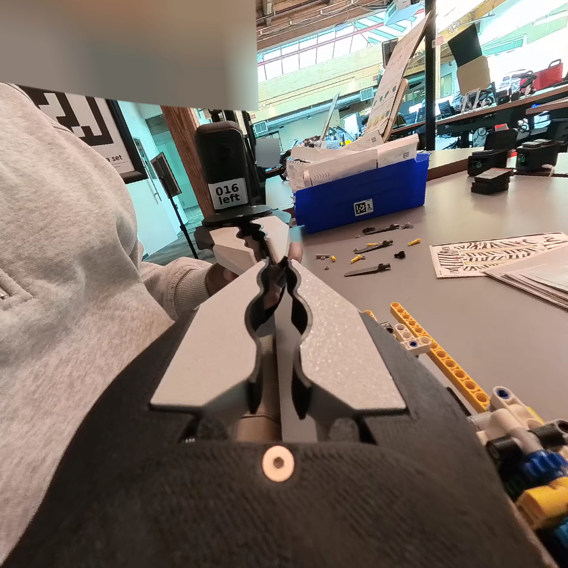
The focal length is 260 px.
range to the surface at (93, 376) = 0.167 m.
front-most of the surface at (323, 133), the surface at (193, 151) = The surface at (193, 151).
greater camera distance (the surface at (136, 344), the surface at (437, 406)) = The surface at (136, 344).
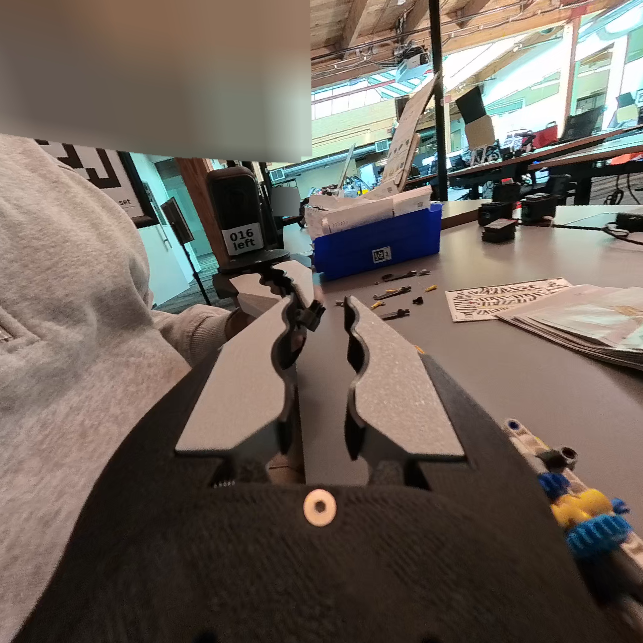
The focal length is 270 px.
range to the surface at (438, 334) = 0.317 m.
front-most of the surface at (222, 392), the surface at (602, 135) = The surface at (222, 392).
greater camera distance (the surface at (34, 287), the surface at (522, 307)) = The surface at (522, 307).
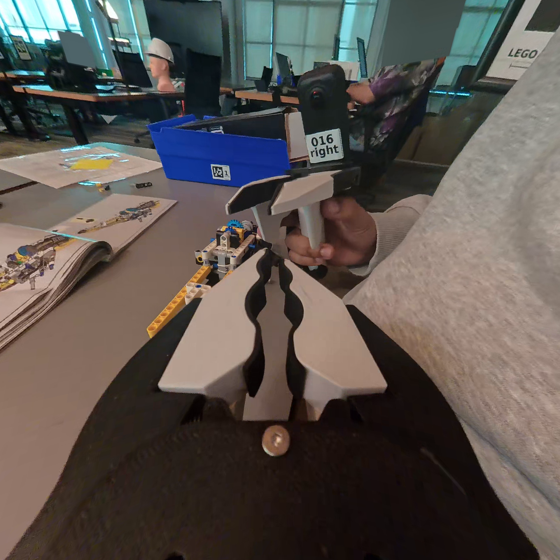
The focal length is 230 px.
range to the surface at (196, 36) = 4.537 m.
front-most of the surface at (158, 235), the surface at (63, 120) = The surface at (158, 235).
greater camera distance (the surface at (300, 195), the surface at (24, 43)) = The surface at (24, 43).
